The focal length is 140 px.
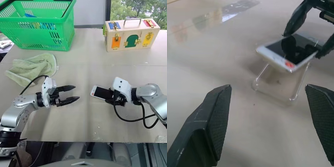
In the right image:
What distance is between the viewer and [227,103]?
0.094 metres

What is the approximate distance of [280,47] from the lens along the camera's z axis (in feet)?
0.617

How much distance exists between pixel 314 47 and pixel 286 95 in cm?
9.4

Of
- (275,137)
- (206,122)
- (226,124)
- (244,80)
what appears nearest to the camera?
(206,122)

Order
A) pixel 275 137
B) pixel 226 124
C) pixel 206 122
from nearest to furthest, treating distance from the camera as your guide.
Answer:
pixel 206 122
pixel 226 124
pixel 275 137

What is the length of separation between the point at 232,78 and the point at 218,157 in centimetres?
12.0

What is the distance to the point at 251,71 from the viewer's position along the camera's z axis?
0.196 m

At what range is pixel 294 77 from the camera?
0.645ft

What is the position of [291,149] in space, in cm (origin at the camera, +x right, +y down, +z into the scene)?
(3.6, 5.9, 11.9)

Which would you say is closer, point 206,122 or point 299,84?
point 206,122

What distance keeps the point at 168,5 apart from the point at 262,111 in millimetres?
363

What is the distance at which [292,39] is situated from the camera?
21.3cm

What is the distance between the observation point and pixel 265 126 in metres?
0.137

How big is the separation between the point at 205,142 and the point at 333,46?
0.655 feet

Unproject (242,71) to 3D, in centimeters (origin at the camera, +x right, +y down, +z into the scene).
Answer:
(-1.1, -1.7, 19.3)

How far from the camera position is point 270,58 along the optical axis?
0.165m

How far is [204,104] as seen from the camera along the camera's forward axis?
0.230ft

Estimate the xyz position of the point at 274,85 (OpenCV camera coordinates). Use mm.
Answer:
(32, 3, 182)

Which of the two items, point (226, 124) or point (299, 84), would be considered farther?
point (299, 84)

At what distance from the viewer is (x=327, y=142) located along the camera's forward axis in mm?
70

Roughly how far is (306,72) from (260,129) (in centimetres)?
12.5
